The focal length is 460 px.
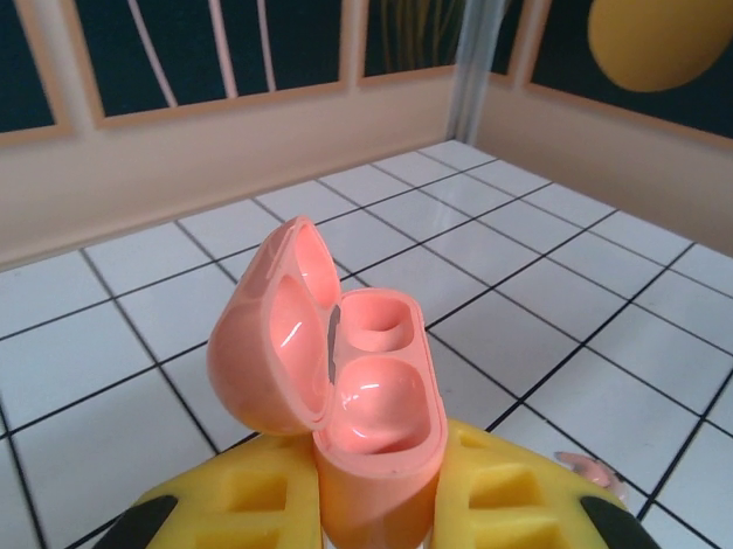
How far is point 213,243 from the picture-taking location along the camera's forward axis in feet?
1.62

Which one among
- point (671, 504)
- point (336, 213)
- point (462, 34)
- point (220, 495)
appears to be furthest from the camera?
point (462, 34)

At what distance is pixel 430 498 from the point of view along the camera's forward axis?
0.07m

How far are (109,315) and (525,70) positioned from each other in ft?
2.27

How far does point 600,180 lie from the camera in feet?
2.31

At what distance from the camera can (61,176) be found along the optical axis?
465 mm

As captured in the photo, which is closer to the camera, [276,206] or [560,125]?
[276,206]

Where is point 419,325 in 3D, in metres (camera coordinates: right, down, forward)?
(0.012, 0.011, 0.101)

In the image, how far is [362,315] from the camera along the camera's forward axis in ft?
0.37

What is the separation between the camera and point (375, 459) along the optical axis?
0.07 meters

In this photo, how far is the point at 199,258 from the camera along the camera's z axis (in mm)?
471

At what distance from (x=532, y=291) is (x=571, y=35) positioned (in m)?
0.44

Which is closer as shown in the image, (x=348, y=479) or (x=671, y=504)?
(x=348, y=479)

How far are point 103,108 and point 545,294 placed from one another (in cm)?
48.5

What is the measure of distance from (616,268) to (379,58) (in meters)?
0.43

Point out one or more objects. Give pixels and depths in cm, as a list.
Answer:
- charging case (371, 404): 8.0 cm

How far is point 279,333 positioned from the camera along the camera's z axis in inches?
2.75

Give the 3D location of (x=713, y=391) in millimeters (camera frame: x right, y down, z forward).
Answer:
(285, 96, 377)
